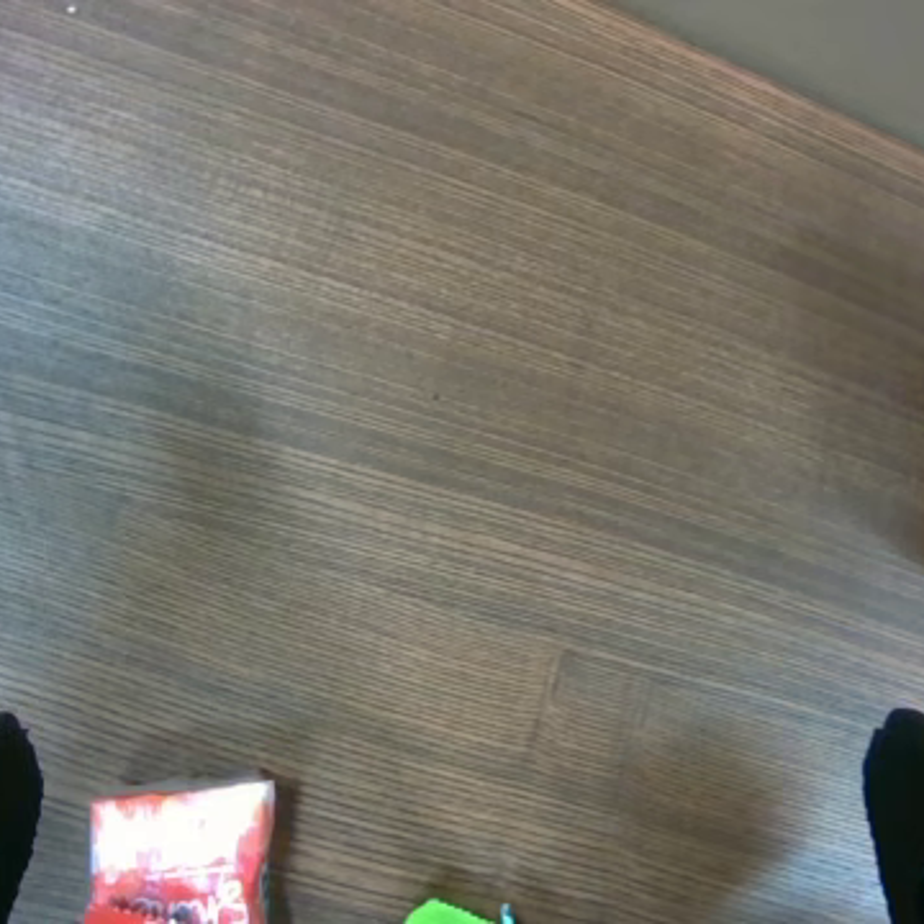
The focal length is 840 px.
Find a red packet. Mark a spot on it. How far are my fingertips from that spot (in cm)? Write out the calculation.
Where the fingertips would meet: pixel (447, 758), depth ~ 9.5 cm
Red packet: pixel (178, 838), depth ~ 23.7 cm
Forward = object depth - fingertip depth = 23.7 - 9.5 = 14.2 cm
Right of the fingertips ~ -7.8 cm
Down from the fingertips ~ 7.3 cm
Distance = sqrt(forward**2 + right**2 + down**2) = sqrt(14.2**2 + (-7.8)**2 + 7.3**2) = 17.8 cm
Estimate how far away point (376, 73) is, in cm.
34.7
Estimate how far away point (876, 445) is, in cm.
35.9
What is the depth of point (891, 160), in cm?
39.8
